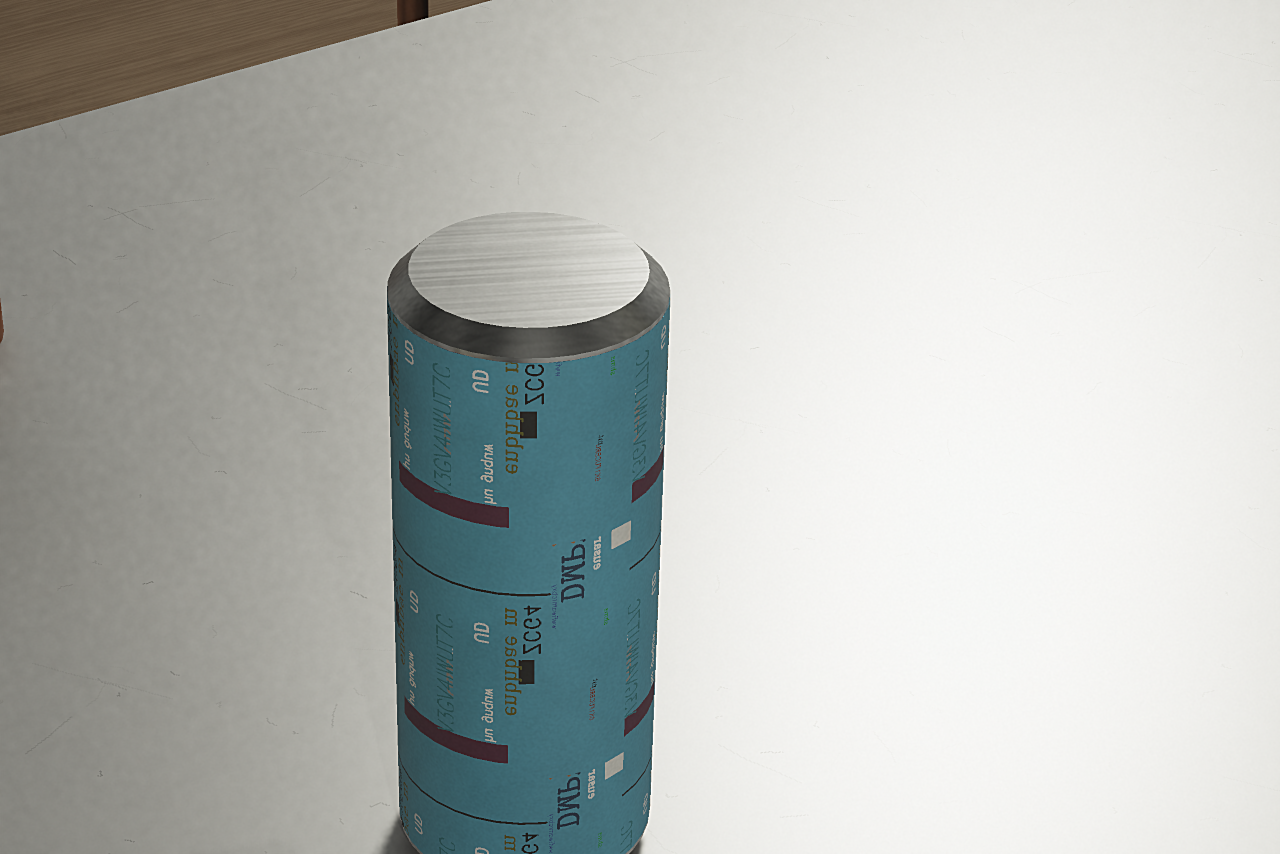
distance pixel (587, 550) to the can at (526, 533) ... 1.3cm
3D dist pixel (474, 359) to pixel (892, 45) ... 46.9cm
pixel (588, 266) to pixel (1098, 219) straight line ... 34.9cm
